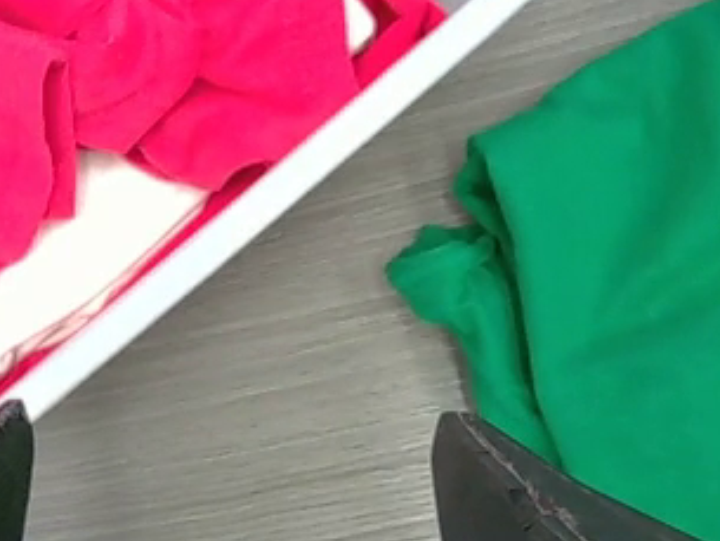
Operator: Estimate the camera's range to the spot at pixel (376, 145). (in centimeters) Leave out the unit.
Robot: 42
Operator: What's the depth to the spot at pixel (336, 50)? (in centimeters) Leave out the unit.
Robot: 36
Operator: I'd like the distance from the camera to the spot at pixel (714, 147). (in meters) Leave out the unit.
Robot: 0.36
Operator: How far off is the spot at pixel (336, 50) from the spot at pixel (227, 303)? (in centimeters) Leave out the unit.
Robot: 12
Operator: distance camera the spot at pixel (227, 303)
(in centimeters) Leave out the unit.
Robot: 40
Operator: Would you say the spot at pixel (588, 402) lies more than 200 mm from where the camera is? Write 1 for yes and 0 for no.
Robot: 1
